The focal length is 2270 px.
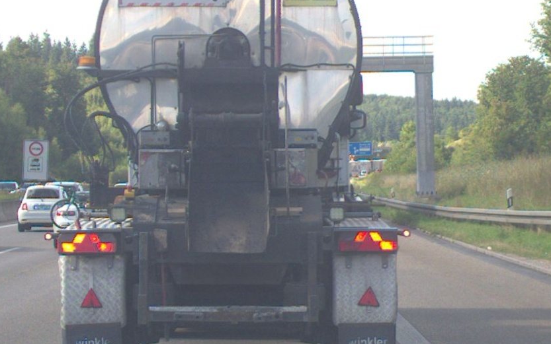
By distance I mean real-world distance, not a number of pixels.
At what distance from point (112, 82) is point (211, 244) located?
53.7 inches

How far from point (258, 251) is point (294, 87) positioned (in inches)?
53.4

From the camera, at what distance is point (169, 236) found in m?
15.9

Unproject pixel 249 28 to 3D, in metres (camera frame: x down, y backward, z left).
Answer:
(-1.05, -16.66, 0.19)

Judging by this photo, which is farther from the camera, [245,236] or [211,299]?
[211,299]

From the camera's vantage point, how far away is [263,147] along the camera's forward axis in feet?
54.4

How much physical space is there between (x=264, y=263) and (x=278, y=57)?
1.60m

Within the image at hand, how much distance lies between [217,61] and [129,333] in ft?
7.06

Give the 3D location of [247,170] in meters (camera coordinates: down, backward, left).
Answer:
(-0.01, -16.54, 0.21)

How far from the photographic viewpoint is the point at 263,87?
1656 cm

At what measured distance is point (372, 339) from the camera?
52.3ft

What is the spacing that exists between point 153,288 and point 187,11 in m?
2.08

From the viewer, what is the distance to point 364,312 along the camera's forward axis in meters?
16.0

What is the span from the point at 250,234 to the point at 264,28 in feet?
5.43

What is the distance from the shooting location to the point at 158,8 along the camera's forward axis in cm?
1651

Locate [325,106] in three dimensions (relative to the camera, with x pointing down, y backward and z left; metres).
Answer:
(-0.48, -16.64, -0.36)

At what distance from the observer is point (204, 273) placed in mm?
16111

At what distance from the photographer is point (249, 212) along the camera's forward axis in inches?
635

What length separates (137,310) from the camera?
15.9 meters
